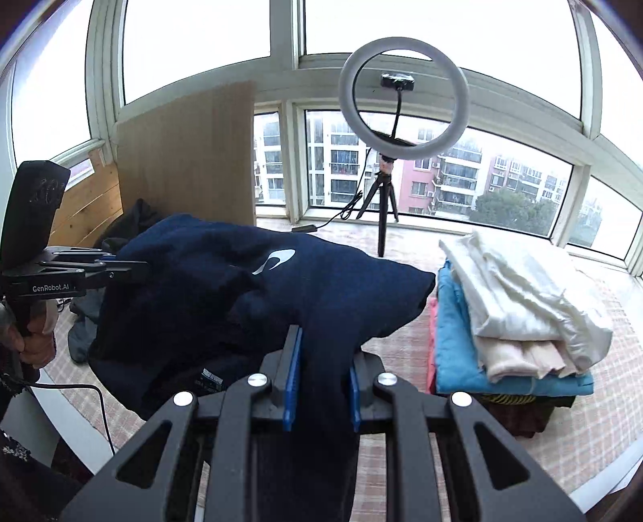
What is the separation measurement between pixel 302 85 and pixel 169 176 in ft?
1.397

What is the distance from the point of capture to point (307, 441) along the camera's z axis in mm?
98

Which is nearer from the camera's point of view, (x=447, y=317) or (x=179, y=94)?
(x=447, y=317)

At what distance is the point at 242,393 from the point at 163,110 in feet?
2.429

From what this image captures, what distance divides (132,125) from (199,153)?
303mm

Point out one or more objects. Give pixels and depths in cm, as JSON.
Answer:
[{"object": "tripod", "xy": [383, 200], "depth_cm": 54.2}]

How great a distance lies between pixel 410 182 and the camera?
651 millimetres

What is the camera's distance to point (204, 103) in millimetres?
471

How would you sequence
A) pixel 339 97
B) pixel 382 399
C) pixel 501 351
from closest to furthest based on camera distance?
pixel 382 399, pixel 501 351, pixel 339 97

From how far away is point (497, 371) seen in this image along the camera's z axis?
0.188 metres

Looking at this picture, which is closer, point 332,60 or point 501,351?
point 501,351

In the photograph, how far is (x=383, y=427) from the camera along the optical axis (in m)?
0.065

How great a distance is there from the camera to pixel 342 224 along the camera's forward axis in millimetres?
663

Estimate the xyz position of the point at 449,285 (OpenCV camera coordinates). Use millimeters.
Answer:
(190, 36, 332)

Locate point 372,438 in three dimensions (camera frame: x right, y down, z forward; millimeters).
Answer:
(58, 202, 227)

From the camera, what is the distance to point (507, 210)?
606mm

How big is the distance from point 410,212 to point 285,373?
70.1 cm

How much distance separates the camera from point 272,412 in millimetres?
67
